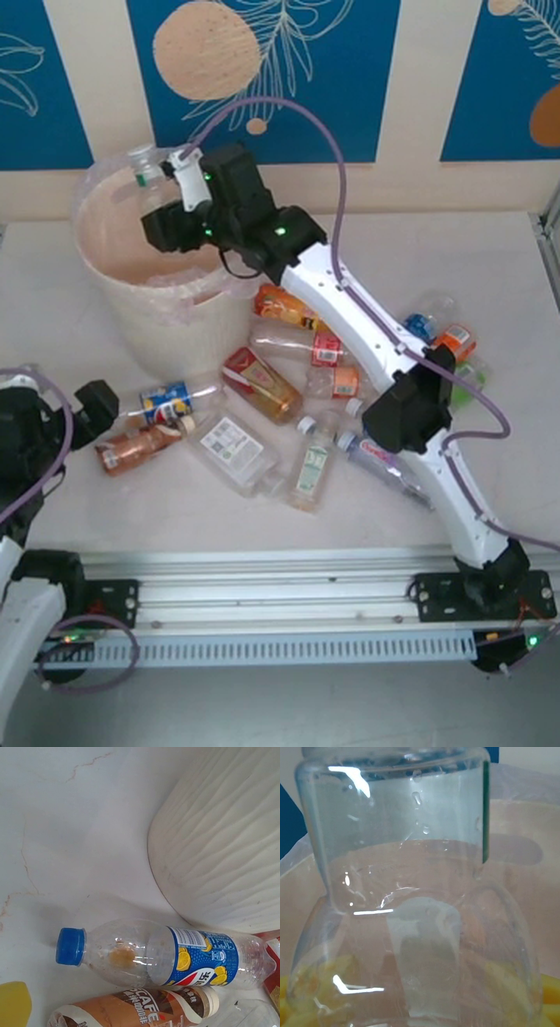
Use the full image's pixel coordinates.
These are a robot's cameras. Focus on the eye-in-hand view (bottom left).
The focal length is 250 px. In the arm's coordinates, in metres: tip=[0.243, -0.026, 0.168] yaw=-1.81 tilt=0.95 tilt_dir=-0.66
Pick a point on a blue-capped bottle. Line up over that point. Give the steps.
Blue-capped bottle: pixel (150, 958)
Where the gripper would land: (77, 999)
Offset right in the image: about 0.056 m
Offset up in the image: about 0.033 m
Image right, in the arm's axes = (cos(yaw), sin(yaw)) = (cos(-1.81), sin(-1.81)) = (-0.237, -0.972)
Image up, in the arm's axes = (-sin(yaw), cos(yaw)) = (0.972, -0.237)
Move = offset right * image right + offset up * image up = 0.056 * (-0.237, -0.972) + 0.033 * (0.972, -0.237) = (0.019, -0.062) m
Goal = tip + move = (0.243, -0.026) + (0.019, -0.062) = (0.262, -0.088) m
Distance to move = sqrt(0.019^2 + (-0.062)^2) = 0.065 m
Lined up before moving (within 0.02 m)? 0.065 >= 0.02, so no
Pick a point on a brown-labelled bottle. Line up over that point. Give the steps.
Brown-labelled bottle: pixel (131, 1022)
Where the gripper would land: (77, 999)
Offset right in the image: about 0.037 m
Offset up in the image: about -0.016 m
Image right, in the arm's axes = (cos(yaw), sin(yaw)) = (cos(-1.81), sin(-1.81)) = (-0.237, -0.972)
Image up, in the arm's axes = (-sin(yaw), cos(yaw)) = (0.972, -0.237)
Move = offset right * image right + offset up * image up = 0.037 * (-0.237, -0.972) + (-0.016) * (0.972, -0.237) = (-0.024, -0.032) m
Goal = tip + move = (0.243, -0.026) + (-0.024, -0.032) = (0.219, -0.058) m
Distance to move = sqrt((-0.024)^2 + (-0.032)^2) = 0.040 m
Lined up before moving (within 0.02 m)? 0.040 >= 0.02, so no
